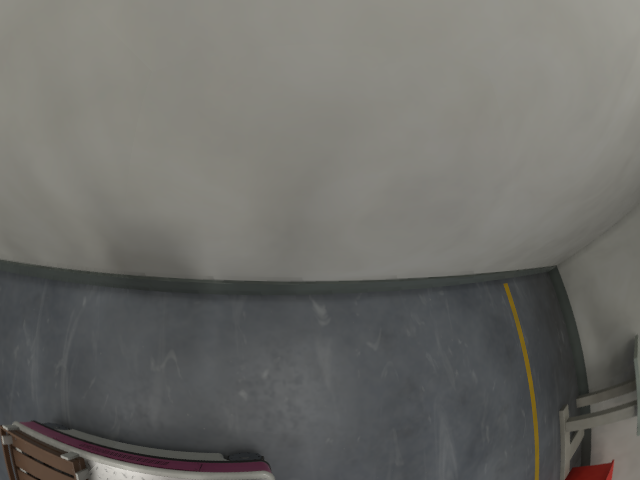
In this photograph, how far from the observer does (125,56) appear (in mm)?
178

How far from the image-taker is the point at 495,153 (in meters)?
0.412

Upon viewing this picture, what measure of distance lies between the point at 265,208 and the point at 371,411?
0.840 meters

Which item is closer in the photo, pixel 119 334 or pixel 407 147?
pixel 407 147

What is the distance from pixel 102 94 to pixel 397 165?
1.640ft

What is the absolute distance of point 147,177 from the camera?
1.178ft

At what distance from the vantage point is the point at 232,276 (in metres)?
0.763

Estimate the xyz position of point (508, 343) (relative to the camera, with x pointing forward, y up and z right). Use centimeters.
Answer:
(115.6, -65.1, 118.6)

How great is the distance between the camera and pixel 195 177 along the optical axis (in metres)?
0.387

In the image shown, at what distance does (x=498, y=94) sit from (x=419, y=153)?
0.615 feet

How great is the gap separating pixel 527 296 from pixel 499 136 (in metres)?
1.803

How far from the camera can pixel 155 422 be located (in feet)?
1.782

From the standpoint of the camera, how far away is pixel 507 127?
13.77 inches

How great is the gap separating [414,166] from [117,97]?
508 mm

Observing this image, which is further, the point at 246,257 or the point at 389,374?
the point at 389,374

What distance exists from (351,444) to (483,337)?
3.072 feet

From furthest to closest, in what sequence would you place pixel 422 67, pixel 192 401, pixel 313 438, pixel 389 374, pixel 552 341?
1. pixel 552 341
2. pixel 389 374
3. pixel 313 438
4. pixel 192 401
5. pixel 422 67

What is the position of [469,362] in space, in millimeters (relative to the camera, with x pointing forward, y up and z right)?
(1016, -632, 771)

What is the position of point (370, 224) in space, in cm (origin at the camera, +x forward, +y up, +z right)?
(59.9, 3.8, 12.3)

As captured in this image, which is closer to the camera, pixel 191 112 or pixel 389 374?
pixel 191 112

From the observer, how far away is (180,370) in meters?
0.675

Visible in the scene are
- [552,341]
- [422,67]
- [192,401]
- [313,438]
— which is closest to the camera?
[422,67]

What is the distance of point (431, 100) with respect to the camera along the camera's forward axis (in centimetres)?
31.0
